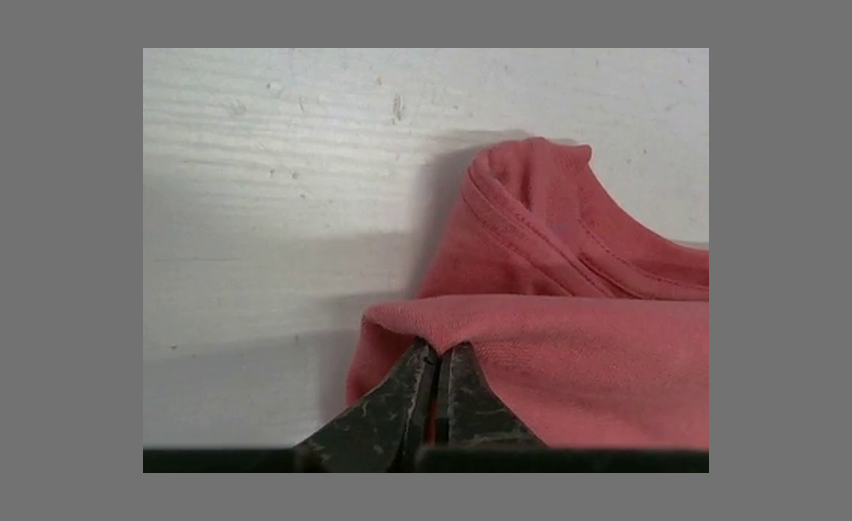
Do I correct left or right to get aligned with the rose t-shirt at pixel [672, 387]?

right

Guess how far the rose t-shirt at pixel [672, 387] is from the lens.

0.226 m

